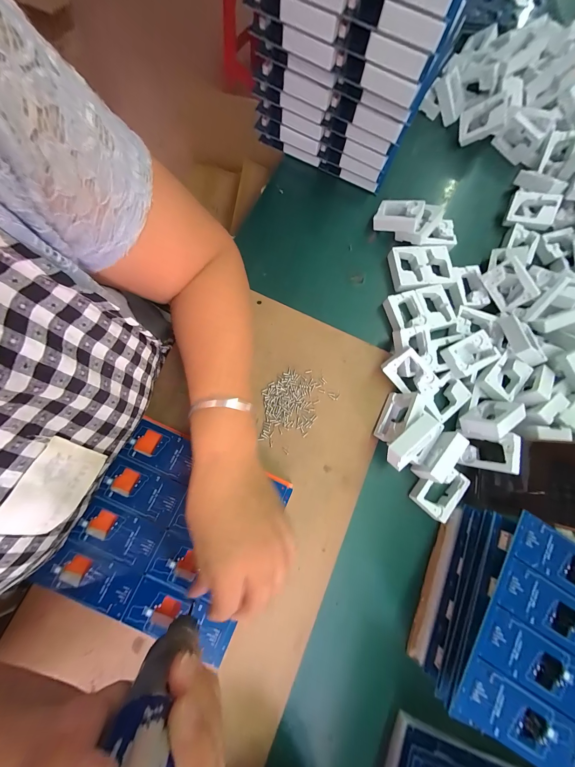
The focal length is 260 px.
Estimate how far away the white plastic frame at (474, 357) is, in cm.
31.8
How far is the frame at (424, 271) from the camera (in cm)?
35.7
